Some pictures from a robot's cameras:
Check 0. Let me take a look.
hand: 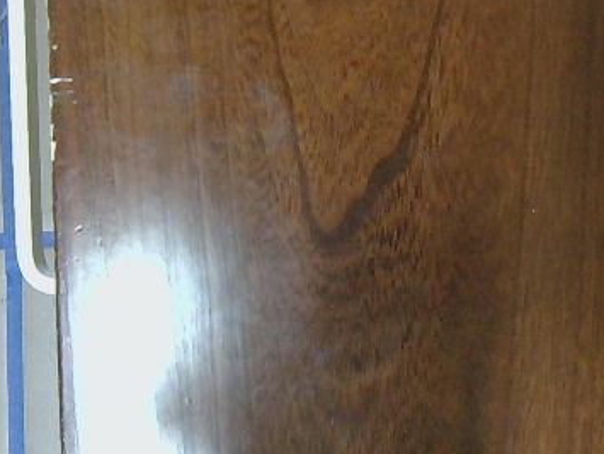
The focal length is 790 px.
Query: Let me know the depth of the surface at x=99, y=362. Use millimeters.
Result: 292
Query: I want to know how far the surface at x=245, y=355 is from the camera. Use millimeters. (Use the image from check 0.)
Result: 291
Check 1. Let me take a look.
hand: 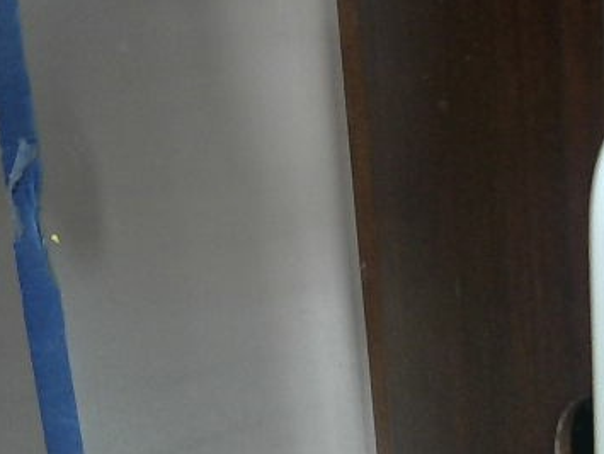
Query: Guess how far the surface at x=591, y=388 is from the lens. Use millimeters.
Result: 173
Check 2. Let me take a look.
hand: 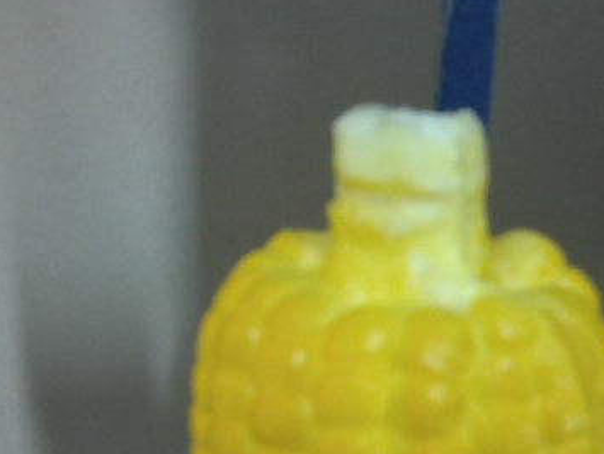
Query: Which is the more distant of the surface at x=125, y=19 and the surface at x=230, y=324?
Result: surface at x=125, y=19
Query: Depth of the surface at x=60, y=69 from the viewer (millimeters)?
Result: 143
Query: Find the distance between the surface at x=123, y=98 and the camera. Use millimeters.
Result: 143
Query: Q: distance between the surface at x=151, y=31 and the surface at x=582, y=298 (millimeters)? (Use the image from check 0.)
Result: 185
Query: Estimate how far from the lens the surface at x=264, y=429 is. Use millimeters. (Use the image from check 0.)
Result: 292
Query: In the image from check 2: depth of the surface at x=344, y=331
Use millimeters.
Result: 94
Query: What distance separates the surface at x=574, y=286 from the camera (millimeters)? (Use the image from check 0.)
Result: 289
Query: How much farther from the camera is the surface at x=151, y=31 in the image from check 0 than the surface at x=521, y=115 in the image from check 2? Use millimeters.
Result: 143
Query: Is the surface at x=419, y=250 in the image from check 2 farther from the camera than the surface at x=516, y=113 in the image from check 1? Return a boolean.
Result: false
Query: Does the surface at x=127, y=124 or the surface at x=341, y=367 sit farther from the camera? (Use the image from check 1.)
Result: surface at x=341, y=367
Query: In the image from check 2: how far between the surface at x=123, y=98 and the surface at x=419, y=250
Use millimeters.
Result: 71
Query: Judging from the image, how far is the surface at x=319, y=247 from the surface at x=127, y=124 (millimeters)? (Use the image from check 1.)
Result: 73
